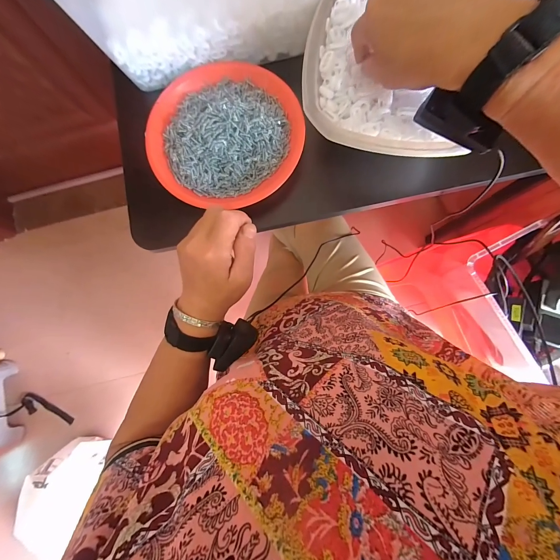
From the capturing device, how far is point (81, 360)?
129.6 centimetres

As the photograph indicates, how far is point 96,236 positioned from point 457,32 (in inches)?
59.42

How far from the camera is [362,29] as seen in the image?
241 millimetres

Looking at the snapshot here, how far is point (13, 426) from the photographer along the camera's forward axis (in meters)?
1.038

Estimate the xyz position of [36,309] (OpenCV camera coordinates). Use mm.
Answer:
(-1079, 130, 1197)

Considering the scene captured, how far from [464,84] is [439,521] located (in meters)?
0.281

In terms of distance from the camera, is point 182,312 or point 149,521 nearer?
point 149,521

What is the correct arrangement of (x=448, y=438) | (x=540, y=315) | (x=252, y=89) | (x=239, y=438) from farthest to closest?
1. (x=540, y=315)
2. (x=252, y=89)
3. (x=239, y=438)
4. (x=448, y=438)

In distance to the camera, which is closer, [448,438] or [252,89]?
[448,438]

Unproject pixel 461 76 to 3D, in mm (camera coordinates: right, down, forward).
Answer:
(133, -150, 198)

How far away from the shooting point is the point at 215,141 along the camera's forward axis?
0.329 meters

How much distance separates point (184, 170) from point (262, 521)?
342mm

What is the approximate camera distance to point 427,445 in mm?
168

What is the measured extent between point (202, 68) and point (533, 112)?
1.190ft

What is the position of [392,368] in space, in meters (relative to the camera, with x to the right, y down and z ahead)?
(0.092, 0.072, 0.219)

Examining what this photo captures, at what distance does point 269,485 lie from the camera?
174 mm

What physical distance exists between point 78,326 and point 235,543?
1476 millimetres

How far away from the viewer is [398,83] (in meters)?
0.239

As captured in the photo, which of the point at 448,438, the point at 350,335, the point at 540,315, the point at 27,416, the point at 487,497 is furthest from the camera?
the point at 27,416

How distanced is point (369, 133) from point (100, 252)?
57.11 inches

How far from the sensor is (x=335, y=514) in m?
0.153

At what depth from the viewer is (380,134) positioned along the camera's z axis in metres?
0.287

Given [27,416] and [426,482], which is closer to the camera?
[426,482]
